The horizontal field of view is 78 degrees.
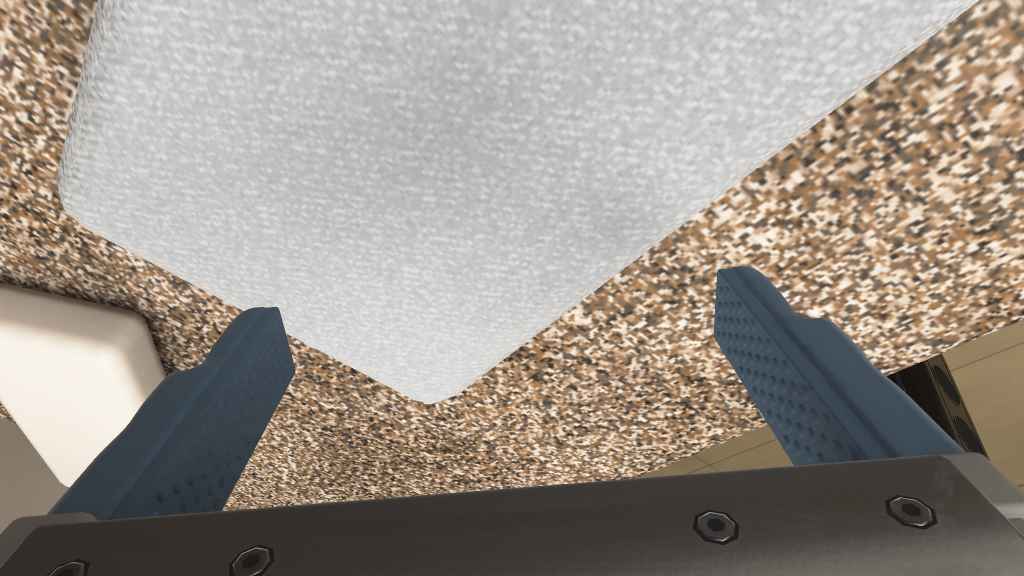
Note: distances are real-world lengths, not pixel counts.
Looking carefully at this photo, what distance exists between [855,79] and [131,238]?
0.239m

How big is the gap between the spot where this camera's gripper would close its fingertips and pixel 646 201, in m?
0.060

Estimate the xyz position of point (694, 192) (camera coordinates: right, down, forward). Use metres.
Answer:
(0.054, -0.028, 0.185)

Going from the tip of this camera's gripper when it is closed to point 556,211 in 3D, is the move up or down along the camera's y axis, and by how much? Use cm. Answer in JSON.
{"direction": "up", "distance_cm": 3.2}

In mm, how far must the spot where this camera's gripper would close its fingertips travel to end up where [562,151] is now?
53

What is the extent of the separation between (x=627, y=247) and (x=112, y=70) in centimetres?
16.3

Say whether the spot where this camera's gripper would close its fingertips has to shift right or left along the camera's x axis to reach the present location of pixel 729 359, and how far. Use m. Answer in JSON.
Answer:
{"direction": "right", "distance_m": 0.056}

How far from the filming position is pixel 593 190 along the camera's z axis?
0.188 meters

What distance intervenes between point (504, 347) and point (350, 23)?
131 mm

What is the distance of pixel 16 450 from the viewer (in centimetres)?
127.5

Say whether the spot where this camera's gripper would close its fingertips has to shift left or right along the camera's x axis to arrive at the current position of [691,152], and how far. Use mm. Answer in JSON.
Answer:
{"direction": "right", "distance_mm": 53}

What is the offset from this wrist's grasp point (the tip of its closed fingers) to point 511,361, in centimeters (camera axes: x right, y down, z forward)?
(0.3, 2.9, 15.9)

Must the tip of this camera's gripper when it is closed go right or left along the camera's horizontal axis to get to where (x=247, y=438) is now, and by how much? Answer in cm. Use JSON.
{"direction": "left", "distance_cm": 5.4}

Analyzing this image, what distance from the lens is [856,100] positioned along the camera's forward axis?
0.669 ft

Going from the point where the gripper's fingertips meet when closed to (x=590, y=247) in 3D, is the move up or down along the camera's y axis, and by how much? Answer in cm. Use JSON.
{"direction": "up", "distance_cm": 2.2}

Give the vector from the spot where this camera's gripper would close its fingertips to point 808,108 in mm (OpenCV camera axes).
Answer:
(80, -55, -1)

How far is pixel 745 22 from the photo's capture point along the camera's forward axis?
0.149 metres

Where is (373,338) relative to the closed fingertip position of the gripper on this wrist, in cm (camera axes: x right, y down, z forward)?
(-5.2, 1.2, 8.9)

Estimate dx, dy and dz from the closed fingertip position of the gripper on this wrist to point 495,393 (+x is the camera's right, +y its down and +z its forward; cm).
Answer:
(-0.6, 4.9, 18.0)

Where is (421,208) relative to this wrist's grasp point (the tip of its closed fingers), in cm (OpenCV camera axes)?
(-2.6, -3.4, 3.8)
